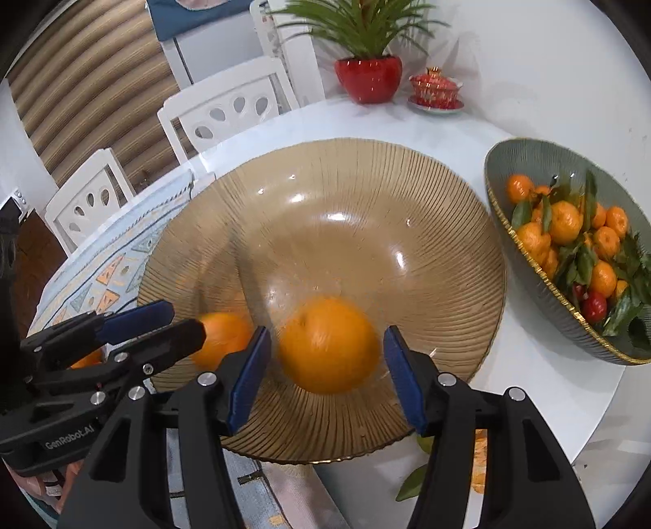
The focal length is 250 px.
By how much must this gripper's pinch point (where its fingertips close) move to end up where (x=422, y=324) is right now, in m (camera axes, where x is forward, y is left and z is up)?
(0.032, -0.065, -0.002)

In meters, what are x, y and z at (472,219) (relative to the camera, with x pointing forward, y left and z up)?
(0.162, -0.109, 0.037)

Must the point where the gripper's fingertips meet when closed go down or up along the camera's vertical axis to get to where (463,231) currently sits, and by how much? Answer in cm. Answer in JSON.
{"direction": "up", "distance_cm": 6.5}

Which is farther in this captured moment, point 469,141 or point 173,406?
point 469,141

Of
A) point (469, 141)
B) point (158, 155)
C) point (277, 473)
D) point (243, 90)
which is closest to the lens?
point (277, 473)

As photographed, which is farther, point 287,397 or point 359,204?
point 359,204

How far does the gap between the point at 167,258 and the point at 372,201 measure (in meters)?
0.200

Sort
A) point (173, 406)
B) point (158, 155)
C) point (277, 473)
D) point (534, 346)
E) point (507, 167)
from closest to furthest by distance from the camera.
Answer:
point (173, 406) → point (277, 473) → point (534, 346) → point (507, 167) → point (158, 155)

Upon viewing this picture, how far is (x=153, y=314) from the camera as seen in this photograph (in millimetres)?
136

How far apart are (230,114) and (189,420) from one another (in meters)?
0.709

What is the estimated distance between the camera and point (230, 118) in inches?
21.84

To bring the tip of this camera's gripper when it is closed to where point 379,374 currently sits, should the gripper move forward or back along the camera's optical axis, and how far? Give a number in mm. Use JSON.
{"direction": "forward", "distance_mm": 21}

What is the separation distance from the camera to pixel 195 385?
0.070 m

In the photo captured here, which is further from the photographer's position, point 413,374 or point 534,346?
point 534,346

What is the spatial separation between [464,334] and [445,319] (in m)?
0.024

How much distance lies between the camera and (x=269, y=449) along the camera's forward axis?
0.092 m

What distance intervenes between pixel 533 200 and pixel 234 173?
0.992 feet

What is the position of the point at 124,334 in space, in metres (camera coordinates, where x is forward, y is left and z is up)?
(0.118, 0.128, -0.042)

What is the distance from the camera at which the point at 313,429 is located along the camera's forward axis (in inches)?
4.50

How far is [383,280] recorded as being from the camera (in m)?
0.206

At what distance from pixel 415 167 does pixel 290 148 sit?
12.8 centimetres

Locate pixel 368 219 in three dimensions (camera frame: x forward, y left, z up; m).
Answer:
(0.237, -0.041, 0.047)

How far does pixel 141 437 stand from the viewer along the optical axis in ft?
0.140

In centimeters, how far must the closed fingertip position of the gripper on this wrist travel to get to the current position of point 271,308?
9.5

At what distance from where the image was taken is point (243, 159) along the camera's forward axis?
41.1cm

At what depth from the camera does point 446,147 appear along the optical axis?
0.325 m

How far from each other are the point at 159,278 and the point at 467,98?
1.982 feet
